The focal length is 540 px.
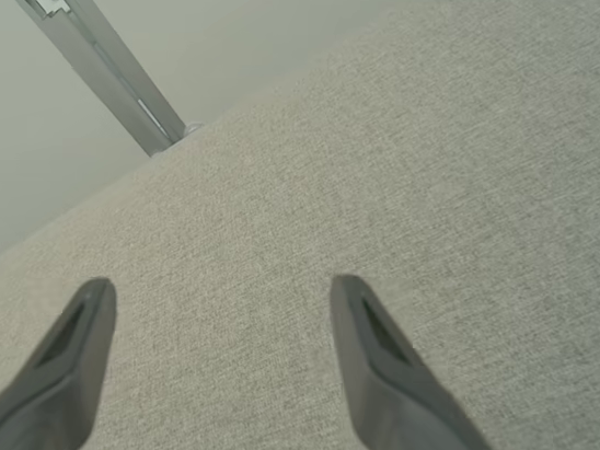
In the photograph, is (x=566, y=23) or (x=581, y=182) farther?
(x=566, y=23)

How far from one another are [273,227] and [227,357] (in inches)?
3.02

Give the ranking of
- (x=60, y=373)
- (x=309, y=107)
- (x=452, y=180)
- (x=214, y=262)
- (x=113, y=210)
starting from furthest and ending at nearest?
1. (x=113, y=210)
2. (x=309, y=107)
3. (x=214, y=262)
4. (x=452, y=180)
5. (x=60, y=373)

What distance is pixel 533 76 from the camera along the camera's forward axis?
0.27 m

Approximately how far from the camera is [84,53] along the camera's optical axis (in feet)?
2.21

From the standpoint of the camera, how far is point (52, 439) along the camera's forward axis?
7.1cm

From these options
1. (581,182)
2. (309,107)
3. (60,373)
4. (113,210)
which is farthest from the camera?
(113,210)

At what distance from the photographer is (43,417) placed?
0.231 feet

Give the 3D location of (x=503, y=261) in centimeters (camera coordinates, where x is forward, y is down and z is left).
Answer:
(21.1, 1.3, -7.2)

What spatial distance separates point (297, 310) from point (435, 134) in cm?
11.0

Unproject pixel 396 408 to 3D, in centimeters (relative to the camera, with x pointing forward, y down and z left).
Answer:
(8.0, 2.6, -1.4)

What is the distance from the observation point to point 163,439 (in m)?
0.22

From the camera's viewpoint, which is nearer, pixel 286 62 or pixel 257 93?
pixel 257 93

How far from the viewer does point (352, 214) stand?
261 millimetres

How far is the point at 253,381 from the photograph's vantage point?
0.22 metres

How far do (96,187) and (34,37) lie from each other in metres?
0.23

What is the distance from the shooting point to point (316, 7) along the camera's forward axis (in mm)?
705

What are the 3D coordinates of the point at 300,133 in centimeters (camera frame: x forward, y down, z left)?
(33.6, -5.6, 0.0)

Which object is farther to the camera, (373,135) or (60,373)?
(373,135)

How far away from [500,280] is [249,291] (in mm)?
106

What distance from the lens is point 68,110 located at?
2.327 ft

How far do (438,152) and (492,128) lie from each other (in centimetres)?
2.4

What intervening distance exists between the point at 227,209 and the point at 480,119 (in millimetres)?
137
